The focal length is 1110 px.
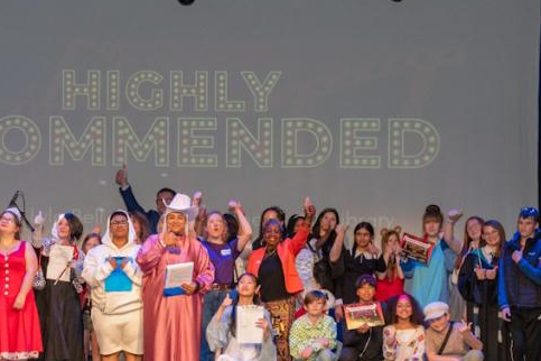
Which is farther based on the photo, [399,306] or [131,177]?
[131,177]

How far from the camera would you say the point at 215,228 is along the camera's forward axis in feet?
28.0

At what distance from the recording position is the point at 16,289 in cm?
767

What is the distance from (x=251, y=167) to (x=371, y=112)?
1.21 metres

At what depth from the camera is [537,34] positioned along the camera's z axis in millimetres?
10302

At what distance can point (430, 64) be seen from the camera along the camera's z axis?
33.8 feet

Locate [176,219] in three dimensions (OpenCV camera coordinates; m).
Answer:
(-0.67, 0.27, 7.81)

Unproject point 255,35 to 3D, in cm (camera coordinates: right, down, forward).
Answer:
(-14, -134, 1026)

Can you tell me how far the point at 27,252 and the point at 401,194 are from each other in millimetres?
3820

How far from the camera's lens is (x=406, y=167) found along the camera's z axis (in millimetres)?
10202

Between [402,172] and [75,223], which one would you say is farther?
[402,172]

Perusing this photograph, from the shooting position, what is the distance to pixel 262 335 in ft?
25.7

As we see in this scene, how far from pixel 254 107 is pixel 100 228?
180 centimetres

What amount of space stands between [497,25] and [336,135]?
5.94 feet

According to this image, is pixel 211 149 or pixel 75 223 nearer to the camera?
pixel 75 223

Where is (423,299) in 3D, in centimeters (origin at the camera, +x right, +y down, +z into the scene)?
(126, 98, 911)

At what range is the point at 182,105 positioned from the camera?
1015 cm

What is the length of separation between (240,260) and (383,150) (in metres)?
1.95

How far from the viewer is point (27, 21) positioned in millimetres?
10204

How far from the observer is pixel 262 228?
874 centimetres

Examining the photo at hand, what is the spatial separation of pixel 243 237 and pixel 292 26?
101 inches
